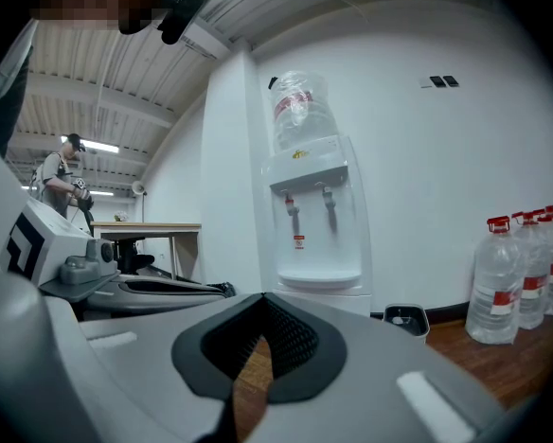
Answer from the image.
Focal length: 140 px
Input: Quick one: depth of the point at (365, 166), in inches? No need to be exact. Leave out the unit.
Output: 23
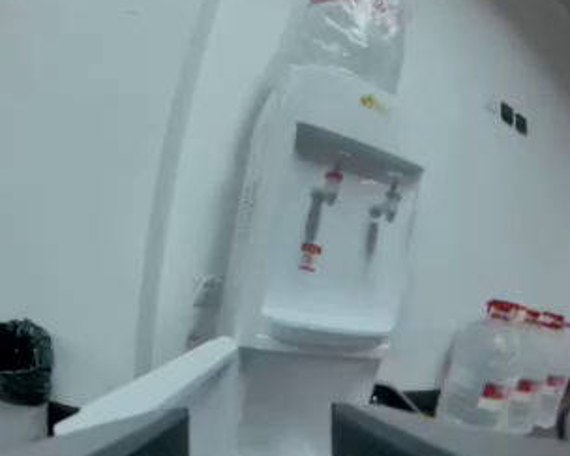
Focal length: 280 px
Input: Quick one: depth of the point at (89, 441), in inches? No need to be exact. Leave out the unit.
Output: 2
